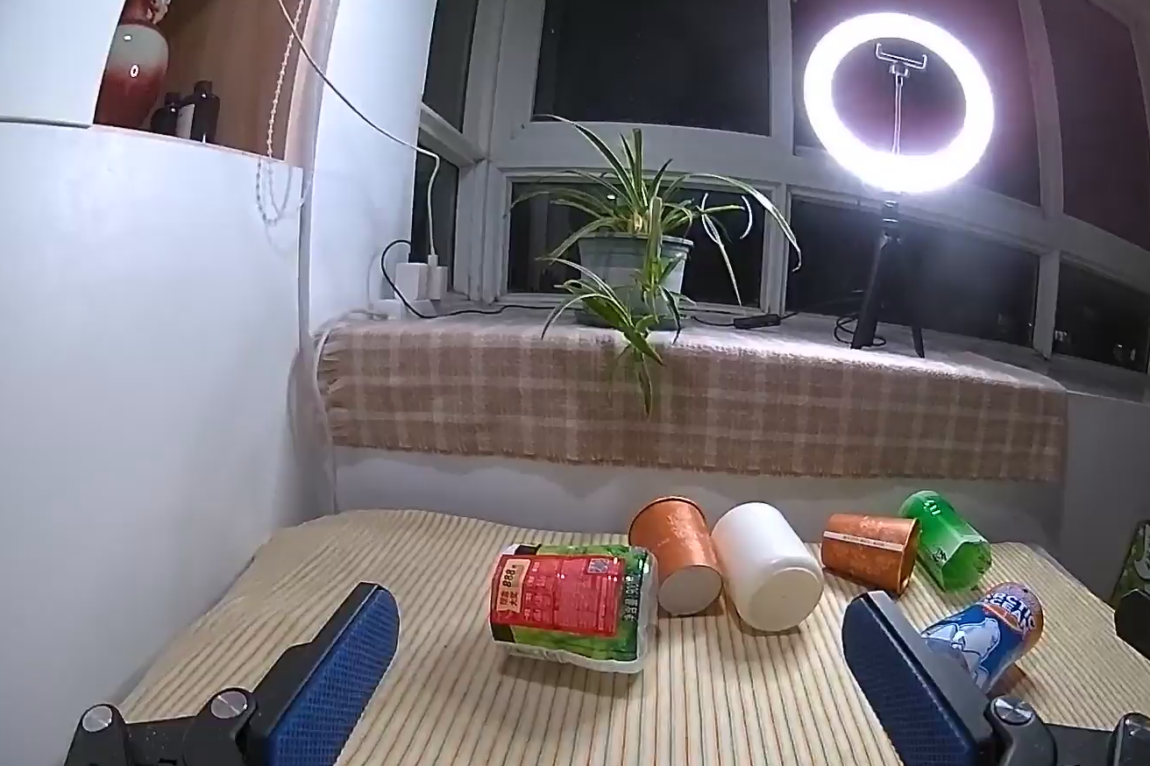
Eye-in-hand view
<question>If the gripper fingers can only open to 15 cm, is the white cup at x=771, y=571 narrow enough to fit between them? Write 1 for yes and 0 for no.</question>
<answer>1</answer>
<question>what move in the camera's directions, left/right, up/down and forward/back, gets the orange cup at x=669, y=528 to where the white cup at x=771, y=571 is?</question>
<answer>7.0 cm right, 2.4 cm down, 6.0 cm back.</answer>
